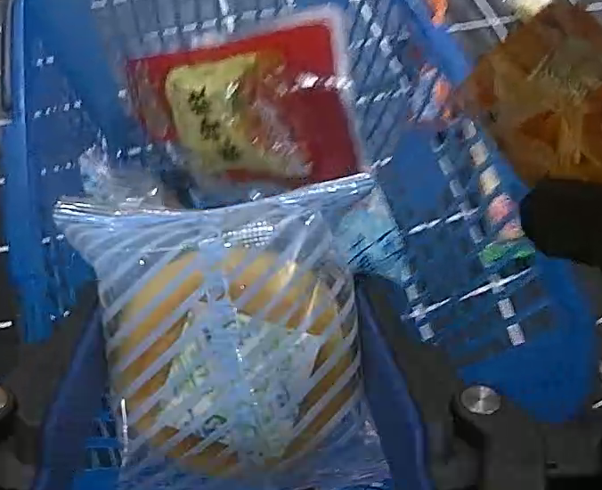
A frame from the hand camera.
Q1. How far back from the lens is the red packet seen at (248, 106) in inches?
A1. Approx. 8.9 in.

Q2. Please verify whether the lens is less than 2 in from the orange snack packet seen at (569, 106). Return a boolean.
A2. False

Q3. Please estimate how far the orange snack packet seen at (569, 106) lies from the red packet seen at (248, 106). (Unit: inches)
A3. Approx. 5.8 in.

Q4. Is the surface at (587, 314) less than 9.9 in out from the lens? Return a boolean.
A4. True

Q5. How far into the scene is the surface at (83, 210), counting from the camera in inches?
A5. Approx. 4.5 in.

Q6. Tell me how far into the scene the surface at (26, 211) sits, measured from the camera. (Unit: inches)
A6. Approx. 6.3 in.

Q7. Can you tell me which is farther away, the surface at (419, 164) or the surface at (129, 481)?
A7. The surface at (419, 164).

